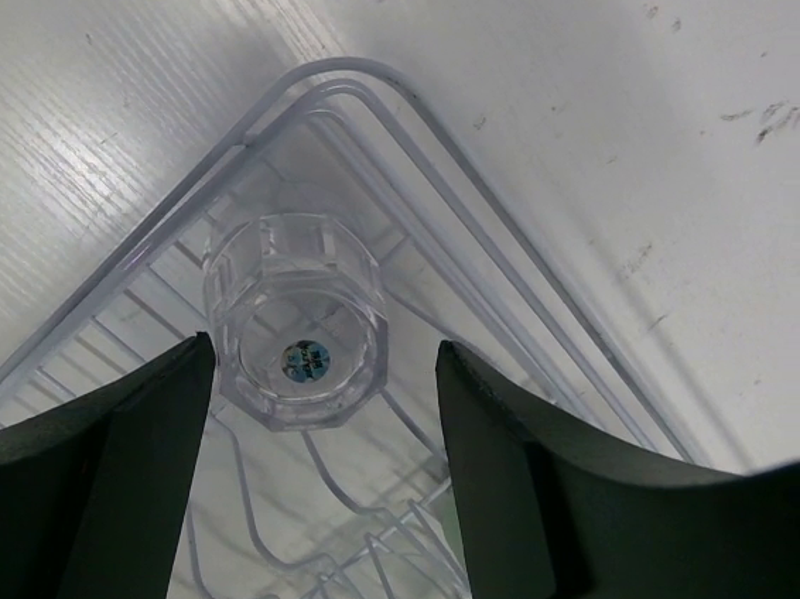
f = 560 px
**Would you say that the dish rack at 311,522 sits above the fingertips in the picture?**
no

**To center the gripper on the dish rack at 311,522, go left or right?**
left

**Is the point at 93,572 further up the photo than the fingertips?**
no

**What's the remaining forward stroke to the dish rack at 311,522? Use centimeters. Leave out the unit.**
0.6

